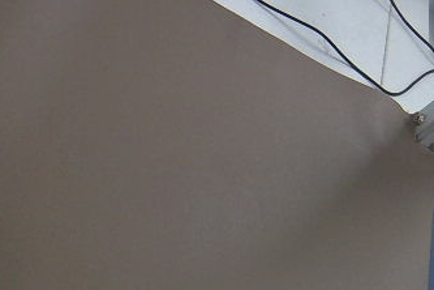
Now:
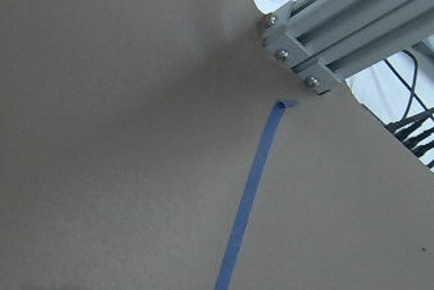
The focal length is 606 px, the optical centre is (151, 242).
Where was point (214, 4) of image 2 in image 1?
[367, 113]
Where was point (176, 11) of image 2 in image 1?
[339, 125]
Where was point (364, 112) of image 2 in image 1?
out of view
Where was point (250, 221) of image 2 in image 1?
out of view
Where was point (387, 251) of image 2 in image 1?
out of view
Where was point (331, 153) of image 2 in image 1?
out of view
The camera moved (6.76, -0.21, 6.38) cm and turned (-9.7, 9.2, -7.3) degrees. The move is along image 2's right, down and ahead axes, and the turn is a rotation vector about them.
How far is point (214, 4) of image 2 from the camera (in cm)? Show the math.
Match in image 1: (367, 113)
Lens distortion: small
Corrected for the turn = (367, 113) rotated by (9.7, -9.2, 7.3) degrees = (291, 33)
Disparity in x = 291 − 214 = 77 px
Pixels from centre = 291 − 151 = 140 px
Depth = (focal length × move right − pixels from centre × move ahead) / disparity = (606 × 6.76 − 140 × 6.38) / 77 = (4096.56 − 893.2) / 77 = 3203.36 / 77 = 41.6 cm
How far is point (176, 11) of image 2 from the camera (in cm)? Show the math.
Match in image 1: (339, 125)
Lens distortion: small
Corrected for the turn = (339, 125) rotated by (9.7, -9.2, 7.3) degrees = (262, 40)
Disparity in x = 262 − 176 = 86 px
Pixels from centre = 262 − 151 = 111 px
Depth = (focal length × move right − pixels from centre × move ahead) / disparity = (606 × 6.76 − 111 × 6.38) / 86 = (4096.56 − 708.18) / 86 = 3388.38 / 86 = 39.4 cm
